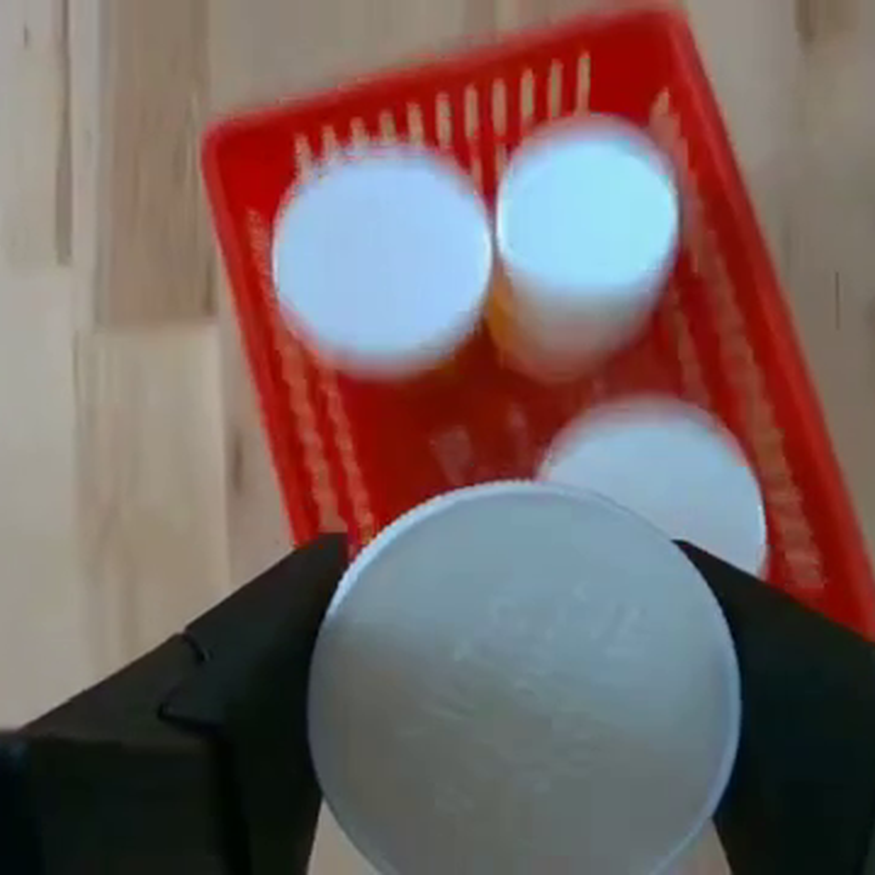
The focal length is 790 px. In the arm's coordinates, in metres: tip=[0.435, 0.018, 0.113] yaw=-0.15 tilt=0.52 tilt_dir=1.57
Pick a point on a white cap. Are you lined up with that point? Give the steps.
White cap: at (521, 669)
Where the gripper would land: (512, 581)
Error right in the image ≈ 0.000 m
Error up in the image ≈ -0.009 m
Image right, in the arm's axes = (cos(yaw), sin(yaw)) = (cos(-0.15), sin(-0.15)) = (0.989, -0.149)
Image up, in the arm's axes = (-sin(yaw), cos(yaw)) = (0.149, 0.989)
Move = error right × image right + error up × image up = 0.000 × (0.989, -0.149) + (-0.009) × (0.149, 0.989) = (-0.001, -0.009) m
New position = tip + move = (0.435, 0.018) + (-0.001, -0.009) = (0.434, 0.009) m
Distance to move = √((-0.001)² + (-0.009)²) = 0.009 m
Lined up (within 0.02 m)? 0.009 < 0.02, so yes
